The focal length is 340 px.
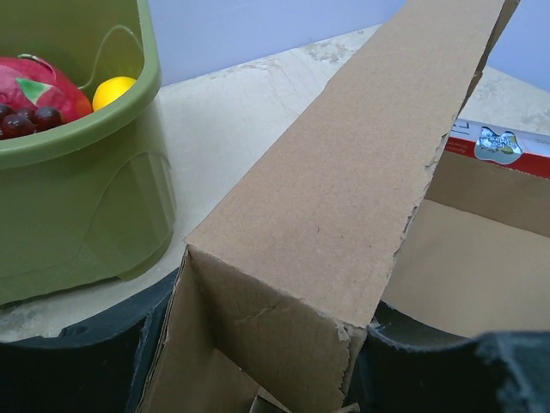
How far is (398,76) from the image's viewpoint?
5.55 inches

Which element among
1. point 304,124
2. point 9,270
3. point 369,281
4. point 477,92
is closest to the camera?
point 369,281

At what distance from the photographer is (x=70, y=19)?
0.339m

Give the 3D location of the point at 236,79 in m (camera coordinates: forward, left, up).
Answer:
(0.535, 0.070, 0.207)

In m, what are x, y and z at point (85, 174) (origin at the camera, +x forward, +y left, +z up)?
(0.188, 0.111, 0.020)

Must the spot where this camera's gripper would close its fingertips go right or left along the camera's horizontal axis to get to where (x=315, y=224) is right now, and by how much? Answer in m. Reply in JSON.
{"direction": "right", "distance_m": 0.018}

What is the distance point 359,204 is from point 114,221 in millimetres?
191

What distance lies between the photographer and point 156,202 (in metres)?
0.257

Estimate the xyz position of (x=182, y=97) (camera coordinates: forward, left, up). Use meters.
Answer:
(0.496, 0.146, 0.166)

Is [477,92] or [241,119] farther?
[477,92]

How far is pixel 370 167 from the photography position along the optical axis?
10.7cm

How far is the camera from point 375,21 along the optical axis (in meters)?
0.702

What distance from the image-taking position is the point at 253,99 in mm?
497

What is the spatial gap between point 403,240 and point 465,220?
11.45 inches

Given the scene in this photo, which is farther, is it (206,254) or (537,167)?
(537,167)

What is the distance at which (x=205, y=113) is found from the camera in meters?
0.470

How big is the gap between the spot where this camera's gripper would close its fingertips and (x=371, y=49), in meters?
0.112

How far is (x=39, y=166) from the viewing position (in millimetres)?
169

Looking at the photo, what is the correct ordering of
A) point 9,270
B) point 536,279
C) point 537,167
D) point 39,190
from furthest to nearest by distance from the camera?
point 537,167
point 536,279
point 9,270
point 39,190

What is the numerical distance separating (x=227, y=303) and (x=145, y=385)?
0.092 ft

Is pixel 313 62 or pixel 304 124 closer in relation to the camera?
pixel 304 124

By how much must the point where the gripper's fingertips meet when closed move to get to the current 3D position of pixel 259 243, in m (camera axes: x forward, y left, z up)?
(-0.058, -0.002, 0.015)

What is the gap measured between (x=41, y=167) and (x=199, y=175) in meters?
0.220

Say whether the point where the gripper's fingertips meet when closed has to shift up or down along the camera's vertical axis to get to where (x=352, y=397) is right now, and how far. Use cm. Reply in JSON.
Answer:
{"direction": "down", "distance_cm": 2.2}

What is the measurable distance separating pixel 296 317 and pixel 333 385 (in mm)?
23

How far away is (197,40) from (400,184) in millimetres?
504

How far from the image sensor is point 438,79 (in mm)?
138
